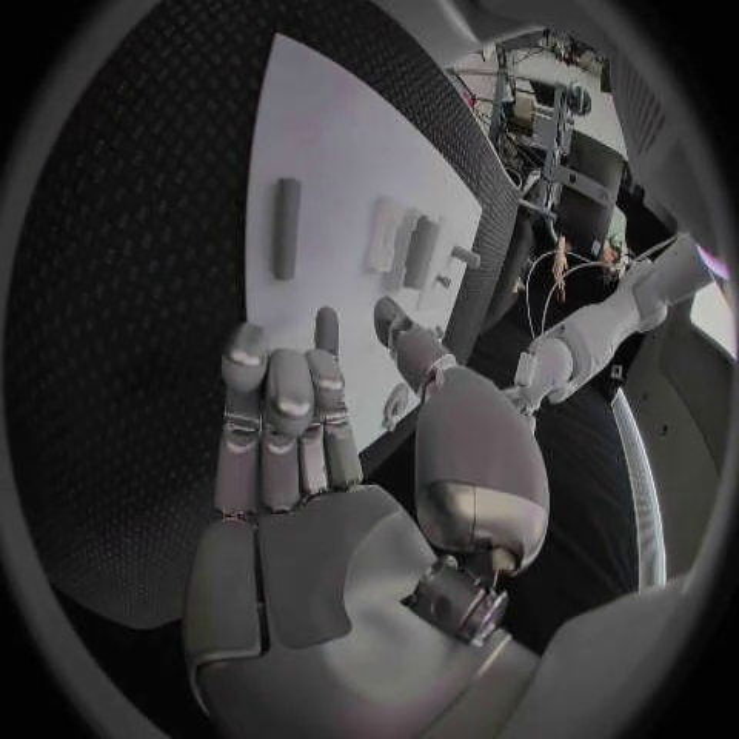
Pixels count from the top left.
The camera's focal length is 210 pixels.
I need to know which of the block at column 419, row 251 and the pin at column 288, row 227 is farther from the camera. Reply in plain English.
Of the block at column 419, row 251 and the pin at column 288, row 227, the one sitting further away is the block.
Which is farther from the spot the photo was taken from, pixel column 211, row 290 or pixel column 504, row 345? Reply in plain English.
Between pixel column 211, row 290 and pixel column 504, row 345, the greater distance from the camera belongs to pixel column 504, row 345.
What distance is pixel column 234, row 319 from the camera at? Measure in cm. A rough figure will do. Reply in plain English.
Looking through the camera, pixel column 234, row 319 is about 12 centimetres away.
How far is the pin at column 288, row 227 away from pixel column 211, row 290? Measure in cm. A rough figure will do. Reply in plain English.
The direct distance between the pin at column 288, row 227 and pixel column 211, row 290 works out to 6 centimetres.
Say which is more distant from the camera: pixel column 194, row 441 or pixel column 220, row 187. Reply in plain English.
Of pixel column 194, row 441 and pixel column 220, row 187, the one farther from the camera is pixel column 194, row 441.
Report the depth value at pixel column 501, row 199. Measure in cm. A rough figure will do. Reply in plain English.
Pixel column 501, row 199 appears at a camera distance of 35 centimetres.
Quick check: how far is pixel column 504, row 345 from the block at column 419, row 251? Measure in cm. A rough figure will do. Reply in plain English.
The segment joining pixel column 504, row 345 and the block at column 419, row 251 has a length of 205 centimetres.
